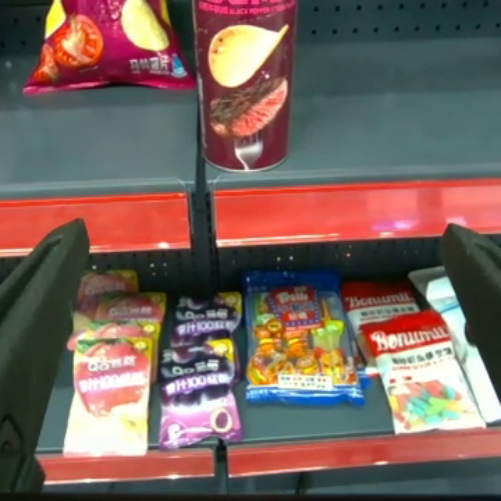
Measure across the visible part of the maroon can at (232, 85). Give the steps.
Real size ≈ 6.1 cm
Endpoints: (199, 85), (291, 85)
Size in pixels = 291 − 199 = 92 px
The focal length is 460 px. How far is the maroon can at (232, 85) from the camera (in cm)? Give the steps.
Depth = focal length × real size / size in pixels = 460 × 6.1 / 92 = 30.5 cm
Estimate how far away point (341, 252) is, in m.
0.778
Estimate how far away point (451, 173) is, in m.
0.319
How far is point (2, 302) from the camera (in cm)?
9.4
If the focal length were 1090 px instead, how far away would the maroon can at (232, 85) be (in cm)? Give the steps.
Depth = focal length × real size / size in pixels = 1090 × 6.1 / 92 = 72.3 cm
